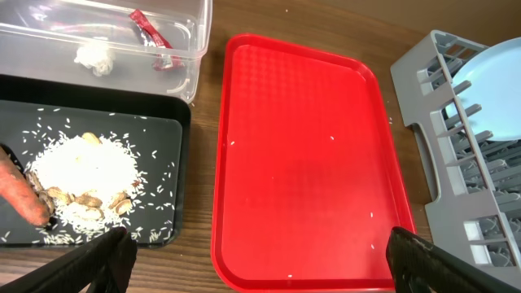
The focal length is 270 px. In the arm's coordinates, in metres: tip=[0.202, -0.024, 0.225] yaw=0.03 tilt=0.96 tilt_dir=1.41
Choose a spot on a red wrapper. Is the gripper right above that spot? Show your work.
Red wrapper: at (151, 32)
Where the gripper would land: (202, 269)
Offset right in the image: about -0.115 m
Offset up in the image: about 0.318 m
Image right, in the arm's axes = (cos(yaw), sin(yaw)) = (cos(0.03), sin(0.03)) = (1.000, 0.030)
Image up, in the arm's axes = (-sin(yaw), cos(yaw)) = (-0.030, 1.000)
Move = offset right * image right + offset up * image up = -0.115 * (1.000, 0.030) + 0.318 * (-0.030, 1.000) = (-0.125, 0.315) m
Goal = tip + move = (0.202, -0.024) + (-0.125, 0.315) = (0.077, 0.291) m
Length of the move = sqrt((-0.125)^2 + 0.315^2) = 0.339 m
Lined up (within 0.02 m)? 0.339 >= 0.02, so no
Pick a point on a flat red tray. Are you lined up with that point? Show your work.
Flat red tray: at (309, 155)
Where the gripper would land: (202, 269)
Offset right in the image: about 0.143 m
Offset up in the image: about 0.164 m
Image right, in the arm's axes = (cos(yaw), sin(yaw)) = (cos(0.03), sin(0.03)) = (1.000, 0.030)
Image up, in the arm's axes = (-sin(yaw), cos(yaw)) = (-0.030, 1.000)
Move = offset right * image right + offset up * image up = 0.143 * (1.000, 0.030) + 0.164 * (-0.030, 1.000) = (0.138, 0.168) m
Goal = tip + move = (0.202, -0.024) + (0.138, 0.168) = (0.340, 0.144) m
Length of the move = sqrt(0.138^2 + 0.168^2) = 0.217 m
Lined up (within 0.02 m)? 0.217 >= 0.02, so no
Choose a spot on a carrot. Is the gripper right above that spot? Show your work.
Carrot: at (19, 191)
Where the gripper would land: (202, 269)
Offset right in the image: about -0.192 m
Offset up in the image: about 0.067 m
Image right, in the arm's axes = (cos(yaw), sin(yaw)) = (cos(0.03), sin(0.03)) = (1.000, 0.030)
Image up, in the arm's axes = (-sin(yaw), cos(yaw)) = (-0.030, 1.000)
Move = offset right * image right + offset up * image up = -0.192 * (1.000, 0.030) + 0.067 * (-0.030, 1.000) = (-0.194, 0.061) m
Goal = tip + move = (0.202, -0.024) + (-0.194, 0.061) = (0.008, 0.037) m
Length of the move = sqrt((-0.194)^2 + 0.061^2) = 0.203 m
Lined up (within 0.02 m)? 0.203 >= 0.02, so no
